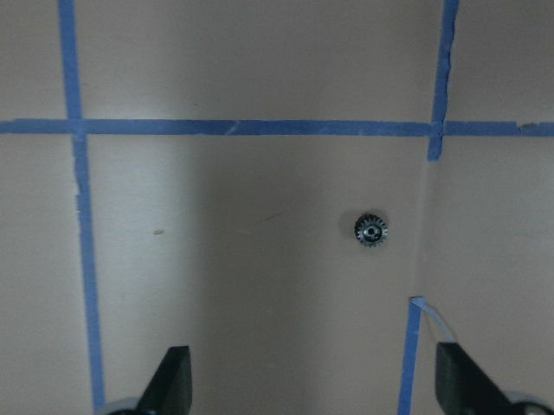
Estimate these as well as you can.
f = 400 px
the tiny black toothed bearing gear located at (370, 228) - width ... 2.4 cm
